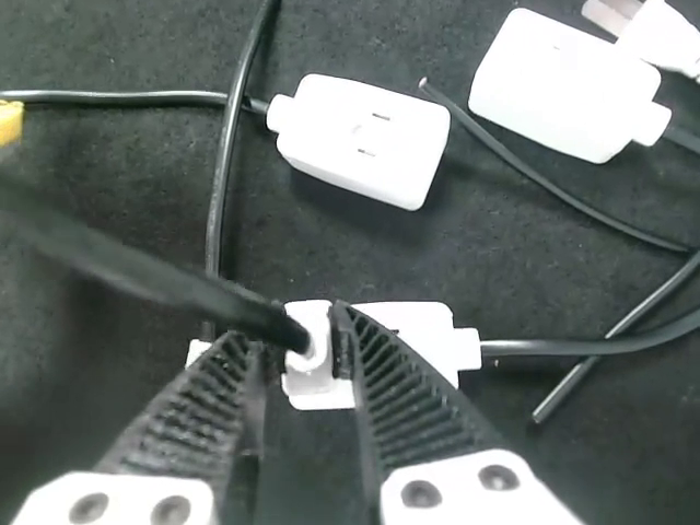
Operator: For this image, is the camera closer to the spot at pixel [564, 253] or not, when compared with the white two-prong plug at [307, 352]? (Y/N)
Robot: N
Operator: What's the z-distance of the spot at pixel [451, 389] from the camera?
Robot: The spot at pixel [451, 389] sits 9.7 centimeters from the camera.
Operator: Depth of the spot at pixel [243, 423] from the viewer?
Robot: Seen from the camera, the spot at pixel [243, 423] lies at a depth of 9.0 centimeters.
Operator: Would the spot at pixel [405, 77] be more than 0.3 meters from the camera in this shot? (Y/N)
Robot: N
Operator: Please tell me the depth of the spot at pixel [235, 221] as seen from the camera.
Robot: Relative to the camera, the spot at pixel [235, 221] sits at a depth of 17.0 centimeters.
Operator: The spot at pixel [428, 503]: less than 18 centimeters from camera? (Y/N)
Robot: Y
